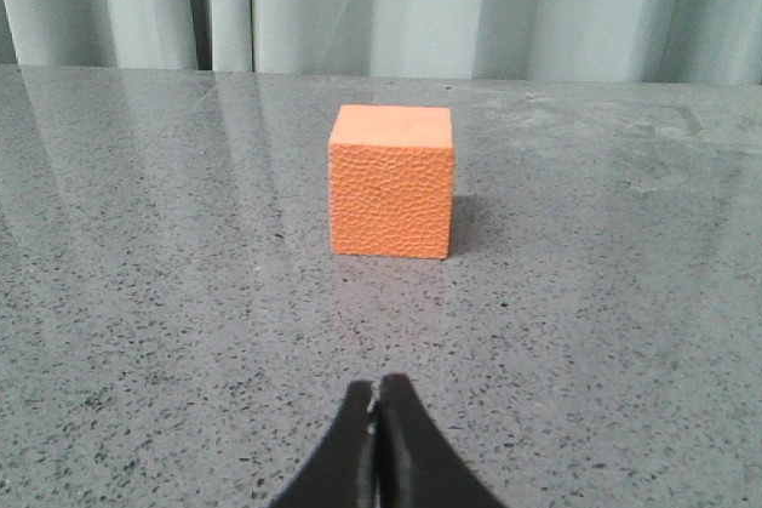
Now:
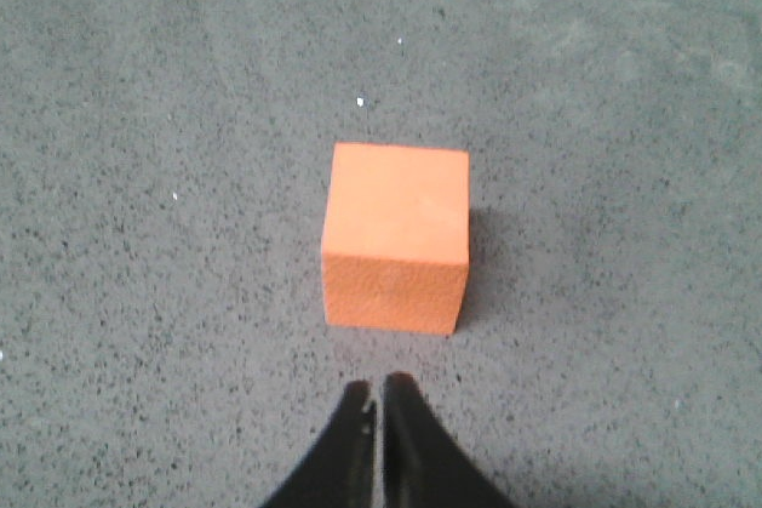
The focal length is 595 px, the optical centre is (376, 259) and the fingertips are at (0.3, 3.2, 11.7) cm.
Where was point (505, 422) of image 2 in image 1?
[500, 307]
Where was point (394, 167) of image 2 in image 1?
[390, 112]
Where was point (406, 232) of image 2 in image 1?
[400, 135]
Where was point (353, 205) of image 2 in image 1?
[356, 125]
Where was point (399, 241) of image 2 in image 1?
[394, 139]
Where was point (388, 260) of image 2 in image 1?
[385, 147]
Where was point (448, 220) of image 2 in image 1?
[435, 131]
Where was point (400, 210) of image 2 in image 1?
[395, 127]
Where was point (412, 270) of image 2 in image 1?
[406, 161]
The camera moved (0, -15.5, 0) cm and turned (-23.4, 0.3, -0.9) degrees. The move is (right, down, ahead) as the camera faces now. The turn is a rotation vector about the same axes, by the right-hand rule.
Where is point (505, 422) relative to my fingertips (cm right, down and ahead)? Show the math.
Match in image 1: (500, 307)
Lens distortion: small
With the camera's turn undone = (500, 307) rotated by (23.4, -0.3, 0.9) degrees = (504, 59)
Disparity in y = 59 − 422 = -363 px
Pixels from centre = 59 − 259 = -200 px
Depth = (focal length × move down − pixels from centre × move ahead) / disparity = (595 × (-15.5) − (-200) × 0) / (-363) = (-9222.5 − 0) / (-363) = -9222.5 / (-363) = 25.4 cm
Right of the camera = (x − centre x) × depth / focal length = (505 − 376) × 25.4 / 595 = 5.5 cm
Down from the camera = (y − centre y) × depth / focal length = (422 − 259) × 25.4 / 595 = 7.0 cm
Offset = (right, down, depth) − fingertips = (5.5, 7.0, 25.4) − (0.3, 3.2, 11.7) = (5.2, 3.8, 13.7) cm
Between the fingers? no
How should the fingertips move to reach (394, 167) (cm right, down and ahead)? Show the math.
Match in image 1: (390, 112)
Lens distortion: small
With the camera's turn undone = (390, 112) rotated by (23.4, -0.3, 0.9) degrees = (395, -194)
Disparity in y = -194 − 167 = -361 px
Pixels from centre = -194 − 259 = -453 px
Depth = (focal length × move down − pixels from centre × move ahead) / disparity = (595 × (-15.5) − (-453) × 0) / (-361) = (-9222.5 − 0) / (-361) = -9222.5 / (-361) = 25.5 cm
Right of the camera = (x − centre x) × depth / focal length = (394 − 376) × 25.5 / 595 = 0.8 cm
Down from the camera = (y − centre y) × depth / focal length = (167 − 259) × 25.5 / 595 = -3.9 cm
Offset = (right, down, depth) − fingertips = (0.8, -3.9, 25.5) − (0.3, 3.2, 11.7) = (0.5, -7.1, 13.8) cm
Between the fingers? no
